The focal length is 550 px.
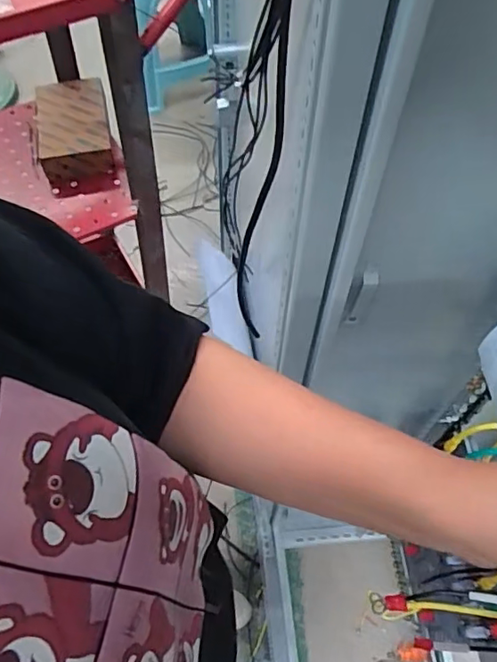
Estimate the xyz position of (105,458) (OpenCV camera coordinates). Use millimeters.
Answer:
(-59, 53, 221)

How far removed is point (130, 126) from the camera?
2.980 feet

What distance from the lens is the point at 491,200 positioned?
484 millimetres

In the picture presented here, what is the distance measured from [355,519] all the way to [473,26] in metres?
0.318

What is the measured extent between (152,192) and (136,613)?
0.859 meters

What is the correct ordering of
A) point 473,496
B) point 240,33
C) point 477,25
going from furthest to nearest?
1. point 240,33
2. point 477,25
3. point 473,496

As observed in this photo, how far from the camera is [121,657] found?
0.677 feet

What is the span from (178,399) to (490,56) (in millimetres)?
314

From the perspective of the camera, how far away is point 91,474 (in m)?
0.214

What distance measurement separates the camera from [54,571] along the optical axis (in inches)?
7.63

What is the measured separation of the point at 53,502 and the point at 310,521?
1178 mm

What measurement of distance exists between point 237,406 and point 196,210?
155.0 cm

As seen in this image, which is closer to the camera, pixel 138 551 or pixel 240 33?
pixel 138 551

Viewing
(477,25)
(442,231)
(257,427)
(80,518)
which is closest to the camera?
(80,518)

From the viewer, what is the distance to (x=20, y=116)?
3.624 ft

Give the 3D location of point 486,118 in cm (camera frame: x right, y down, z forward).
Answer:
(18.0, -15.7, 43.9)

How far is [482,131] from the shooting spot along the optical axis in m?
0.446

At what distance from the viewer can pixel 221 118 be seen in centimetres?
88.3

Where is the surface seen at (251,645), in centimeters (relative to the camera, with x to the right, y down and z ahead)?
(0.6, 70.5, 117.1)

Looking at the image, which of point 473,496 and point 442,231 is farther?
point 442,231

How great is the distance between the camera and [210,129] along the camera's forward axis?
1952mm

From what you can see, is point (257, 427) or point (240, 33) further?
point (240, 33)

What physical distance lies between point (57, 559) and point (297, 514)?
116.0cm
